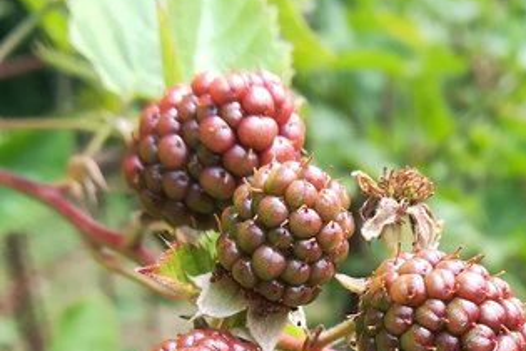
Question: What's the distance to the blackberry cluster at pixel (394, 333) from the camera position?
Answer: 167 millimeters

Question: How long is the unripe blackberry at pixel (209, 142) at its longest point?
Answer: 22 millimeters

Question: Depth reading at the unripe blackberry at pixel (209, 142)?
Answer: 181 millimeters

